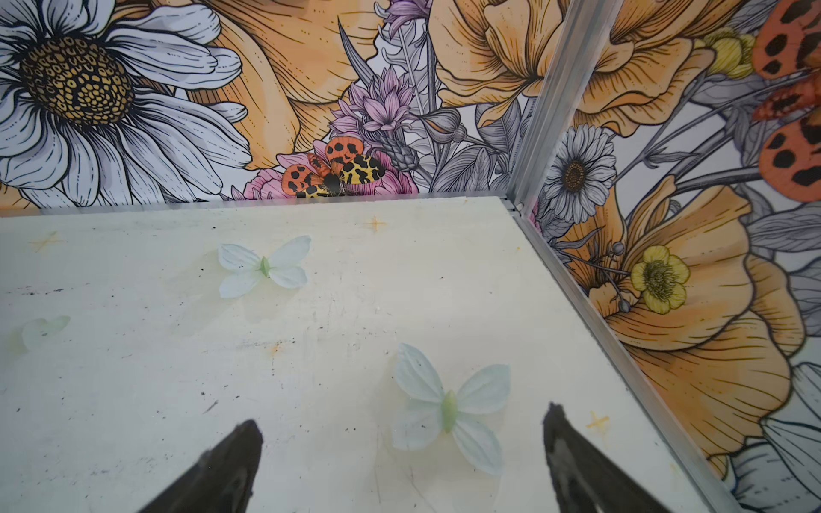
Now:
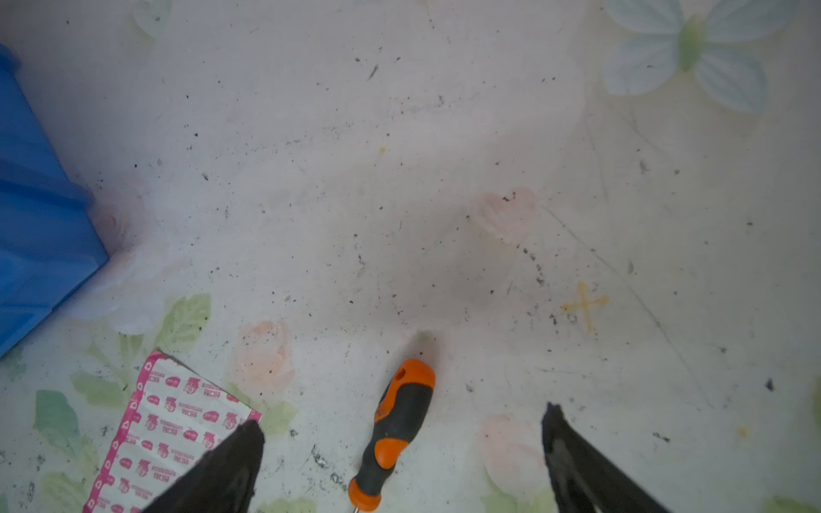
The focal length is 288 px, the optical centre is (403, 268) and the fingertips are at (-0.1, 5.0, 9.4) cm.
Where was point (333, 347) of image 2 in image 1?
out of view
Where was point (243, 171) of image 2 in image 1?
out of view
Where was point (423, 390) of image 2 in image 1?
out of view
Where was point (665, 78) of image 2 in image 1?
[434, 437]
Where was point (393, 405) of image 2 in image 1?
out of view
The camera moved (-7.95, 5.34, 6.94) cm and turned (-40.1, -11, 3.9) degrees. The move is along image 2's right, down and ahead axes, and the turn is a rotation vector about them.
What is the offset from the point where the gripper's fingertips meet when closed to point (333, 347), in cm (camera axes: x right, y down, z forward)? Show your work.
In image 1: out of view, so can't triangulate
Estimated depth ≈ 18.1 cm
Right of the camera ≈ -4.4 cm
Down from the camera ≈ 4.6 cm
From the fingertips = (right, down, depth) − fingertips = (-4.4, 4.6, 18.1) − (-0.1, 5.0, 9.4) = (-4.3, -0.4, 8.7) cm
Would closing now pinch that exact spot? no
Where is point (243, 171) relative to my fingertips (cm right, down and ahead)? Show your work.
In image 1: out of view, so can't triangulate
Estimated depth ≈ 19.8 cm
Right of the camera ≈ -11.0 cm
Down from the camera ≈ -6.3 cm
From the fingertips = (right, down, depth) − fingertips = (-11.0, -6.3, 19.8) − (-0.1, 5.0, 9.4) = (-10.9, -11.3, 10.4) cm
Would closing now pinch that exact spot? no
